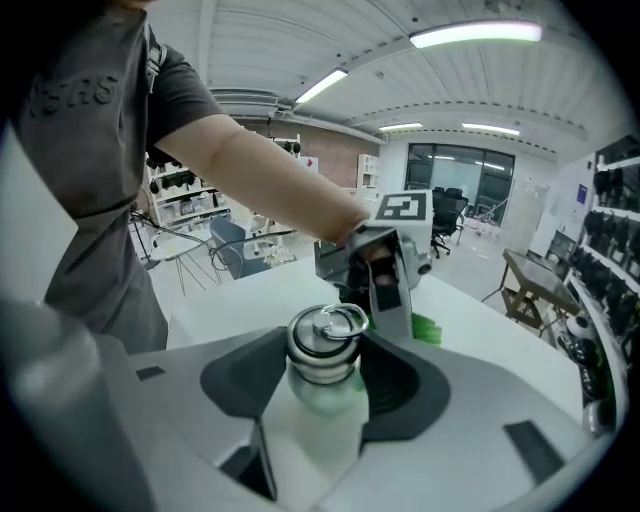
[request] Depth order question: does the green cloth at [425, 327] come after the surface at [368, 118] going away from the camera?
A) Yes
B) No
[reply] B
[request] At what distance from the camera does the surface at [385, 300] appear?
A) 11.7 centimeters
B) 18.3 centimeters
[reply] A
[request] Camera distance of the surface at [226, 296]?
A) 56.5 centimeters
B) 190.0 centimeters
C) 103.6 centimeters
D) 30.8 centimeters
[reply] D
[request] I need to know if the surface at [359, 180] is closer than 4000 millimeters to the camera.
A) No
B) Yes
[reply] A
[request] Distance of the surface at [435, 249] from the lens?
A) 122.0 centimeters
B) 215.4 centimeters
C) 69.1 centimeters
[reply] B
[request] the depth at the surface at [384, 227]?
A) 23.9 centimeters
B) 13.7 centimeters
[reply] B
